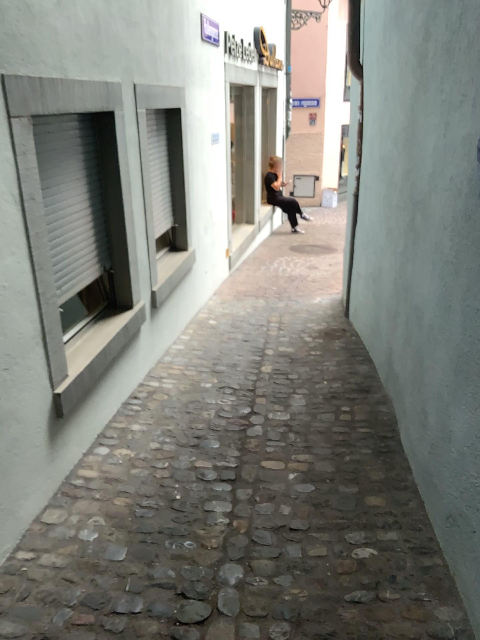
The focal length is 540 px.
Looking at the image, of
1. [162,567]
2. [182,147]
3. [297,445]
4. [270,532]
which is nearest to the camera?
[162,567]

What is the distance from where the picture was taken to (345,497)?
2445mm

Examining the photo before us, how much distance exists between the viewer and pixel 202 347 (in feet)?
13.9

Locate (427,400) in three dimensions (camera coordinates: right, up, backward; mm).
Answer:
(838, -387, -2385)

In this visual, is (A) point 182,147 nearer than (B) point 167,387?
No

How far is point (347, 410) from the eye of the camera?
10.6 feet

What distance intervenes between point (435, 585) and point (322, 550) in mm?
426

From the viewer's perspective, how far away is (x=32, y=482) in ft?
7.40

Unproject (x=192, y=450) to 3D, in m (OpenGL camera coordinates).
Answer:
(-0.25, -0.73, -2.85)

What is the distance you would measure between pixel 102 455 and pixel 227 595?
1.10 m

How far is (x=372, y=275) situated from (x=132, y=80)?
6.95 feet

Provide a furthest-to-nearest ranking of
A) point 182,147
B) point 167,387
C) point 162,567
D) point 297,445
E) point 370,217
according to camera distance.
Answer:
point 182,147 → point 370,217 → point 167,387 → point 297,445 → point 162,567

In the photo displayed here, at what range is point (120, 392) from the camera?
330cm

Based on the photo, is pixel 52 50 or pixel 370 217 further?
pixel 370 217

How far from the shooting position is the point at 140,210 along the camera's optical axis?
3381 mm

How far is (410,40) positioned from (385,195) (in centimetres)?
96

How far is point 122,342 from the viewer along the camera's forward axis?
3287 millimetres

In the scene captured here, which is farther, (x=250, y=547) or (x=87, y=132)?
(x=87, y=132)

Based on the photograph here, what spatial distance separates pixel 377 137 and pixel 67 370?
2573 millimetres

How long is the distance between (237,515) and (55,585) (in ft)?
2.55

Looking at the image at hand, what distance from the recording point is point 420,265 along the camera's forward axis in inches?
105

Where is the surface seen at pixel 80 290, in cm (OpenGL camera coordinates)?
(-96, 14, -326)

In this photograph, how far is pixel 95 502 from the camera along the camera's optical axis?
2406 millimetres
